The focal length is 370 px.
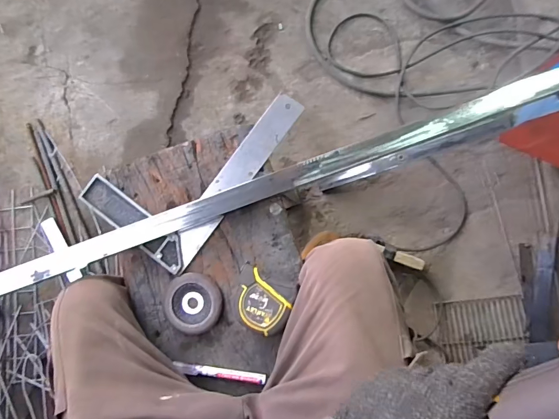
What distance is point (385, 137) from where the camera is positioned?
0.527 meters

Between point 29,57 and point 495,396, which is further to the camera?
point 29,57

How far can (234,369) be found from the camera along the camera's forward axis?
19.68 inches

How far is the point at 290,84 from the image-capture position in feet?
3.147

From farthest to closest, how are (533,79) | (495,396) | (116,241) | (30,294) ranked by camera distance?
(30,294) > (533,79) > (116,241) > (495,396)

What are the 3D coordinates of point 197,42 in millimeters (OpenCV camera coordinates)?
(-222, -446, 991)

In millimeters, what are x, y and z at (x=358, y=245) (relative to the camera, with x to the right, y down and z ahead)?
(93, 43, 461)

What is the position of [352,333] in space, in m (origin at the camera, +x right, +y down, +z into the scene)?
(0.075, 0.131, 0.400)

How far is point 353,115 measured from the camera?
0.946 m

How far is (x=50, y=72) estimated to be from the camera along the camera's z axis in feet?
3.259

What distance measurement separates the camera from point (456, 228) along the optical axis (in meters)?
0.921

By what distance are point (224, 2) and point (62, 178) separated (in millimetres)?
641

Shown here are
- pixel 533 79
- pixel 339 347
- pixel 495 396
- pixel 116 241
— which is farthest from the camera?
pixel 533 79

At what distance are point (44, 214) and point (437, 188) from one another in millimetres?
990

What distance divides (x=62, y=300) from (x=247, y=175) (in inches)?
11.75

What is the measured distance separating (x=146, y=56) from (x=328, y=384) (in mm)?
934

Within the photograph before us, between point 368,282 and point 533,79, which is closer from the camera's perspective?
point 368,282

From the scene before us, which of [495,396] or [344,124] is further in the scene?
[344,124]

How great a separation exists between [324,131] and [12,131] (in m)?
0.856

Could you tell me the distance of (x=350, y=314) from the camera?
0.406 metres

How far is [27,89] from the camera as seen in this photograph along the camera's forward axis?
984 mm

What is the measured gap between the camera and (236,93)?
38.09 inches

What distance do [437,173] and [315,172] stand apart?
53.1 cm
